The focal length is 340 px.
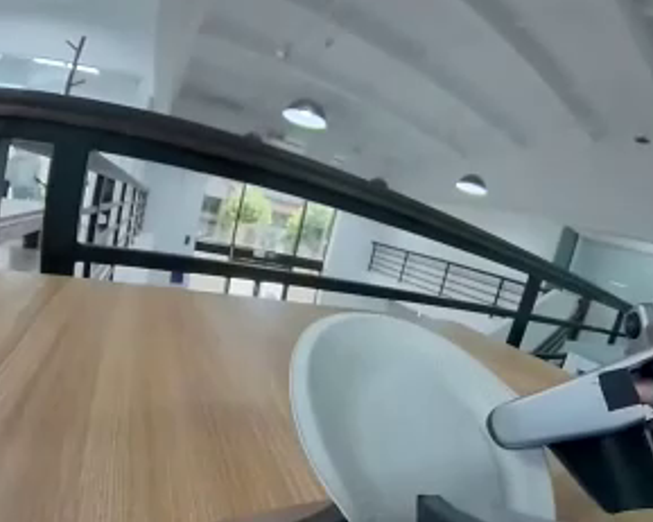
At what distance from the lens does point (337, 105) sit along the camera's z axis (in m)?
6.238

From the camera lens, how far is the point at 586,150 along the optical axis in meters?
4.952

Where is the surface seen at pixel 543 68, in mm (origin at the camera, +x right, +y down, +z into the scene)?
(2653, -2646, 3734)

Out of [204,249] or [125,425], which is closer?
[125,425]

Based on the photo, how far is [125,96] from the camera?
459.1cm

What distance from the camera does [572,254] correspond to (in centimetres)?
595.5

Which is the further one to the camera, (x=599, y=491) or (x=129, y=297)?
(x=129, y=297)

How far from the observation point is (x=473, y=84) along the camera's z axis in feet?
15.443

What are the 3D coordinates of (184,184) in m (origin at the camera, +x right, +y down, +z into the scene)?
(-2.980, -1.645, 7.238)

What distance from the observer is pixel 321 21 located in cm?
424.3

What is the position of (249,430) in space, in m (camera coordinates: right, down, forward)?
(-0.054, 0.109, 0.209)

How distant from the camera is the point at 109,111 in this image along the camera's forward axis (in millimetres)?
531

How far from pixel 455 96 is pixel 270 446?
597.3 cm

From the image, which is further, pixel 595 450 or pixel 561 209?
pixel 561 209

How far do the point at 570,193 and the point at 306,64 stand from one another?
5.014 meters

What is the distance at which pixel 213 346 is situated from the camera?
13.25 inches

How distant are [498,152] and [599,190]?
2238 millimetres

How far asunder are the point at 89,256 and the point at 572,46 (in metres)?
4.834

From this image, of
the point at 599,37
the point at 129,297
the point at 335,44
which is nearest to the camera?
the point at 129,297

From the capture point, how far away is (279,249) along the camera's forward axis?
763.2 centimetres

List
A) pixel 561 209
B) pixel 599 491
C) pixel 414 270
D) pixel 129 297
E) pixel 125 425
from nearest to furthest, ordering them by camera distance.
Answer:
pixel 599 491
pixel 125 425
pixel 129 297
pixel 561 209
pixel 414 270

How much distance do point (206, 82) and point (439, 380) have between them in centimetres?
737.6

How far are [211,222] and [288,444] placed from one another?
26.216 ft
